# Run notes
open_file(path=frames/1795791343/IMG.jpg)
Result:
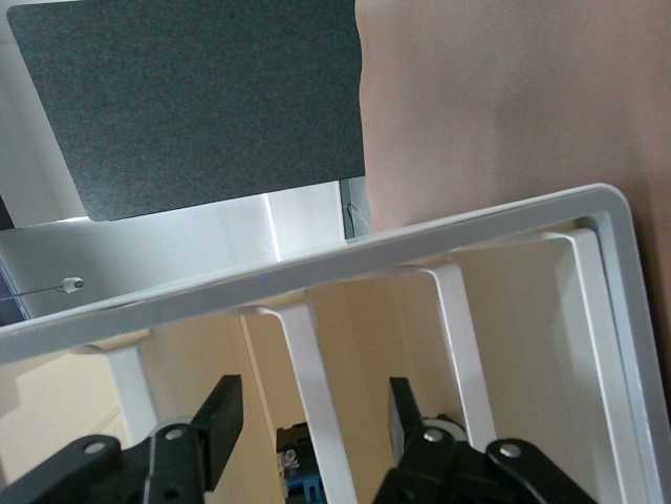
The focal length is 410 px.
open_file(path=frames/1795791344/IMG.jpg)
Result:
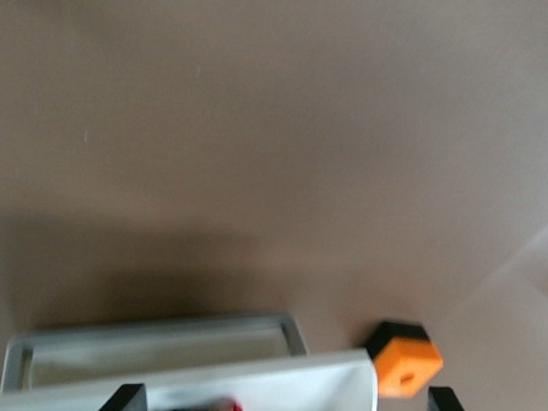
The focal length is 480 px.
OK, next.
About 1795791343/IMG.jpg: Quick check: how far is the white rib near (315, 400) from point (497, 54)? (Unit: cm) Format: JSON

{"result_cm": 24.0}

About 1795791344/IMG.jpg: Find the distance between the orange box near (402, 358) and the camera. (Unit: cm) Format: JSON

{"result_cm": 56.1}

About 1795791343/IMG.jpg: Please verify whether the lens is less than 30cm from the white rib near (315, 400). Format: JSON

{"result": true}

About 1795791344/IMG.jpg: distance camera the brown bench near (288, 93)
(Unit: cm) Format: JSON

{"result_cm": 37.5}

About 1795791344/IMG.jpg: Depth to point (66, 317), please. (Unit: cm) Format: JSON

{"result_cm": 47.4}

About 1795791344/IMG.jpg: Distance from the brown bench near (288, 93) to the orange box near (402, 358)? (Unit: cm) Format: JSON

{"result_cm": 36.2}

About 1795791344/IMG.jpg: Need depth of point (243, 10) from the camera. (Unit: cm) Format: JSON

{"result_cm": 33.0}

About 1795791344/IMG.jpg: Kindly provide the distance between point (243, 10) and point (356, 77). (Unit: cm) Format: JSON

{"result_cm": 10.3}

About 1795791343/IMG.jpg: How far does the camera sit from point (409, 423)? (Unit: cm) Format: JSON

{"result_cm": 12.3}

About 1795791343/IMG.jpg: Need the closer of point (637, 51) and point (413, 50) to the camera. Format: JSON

{"result": "point (637, 51)"}

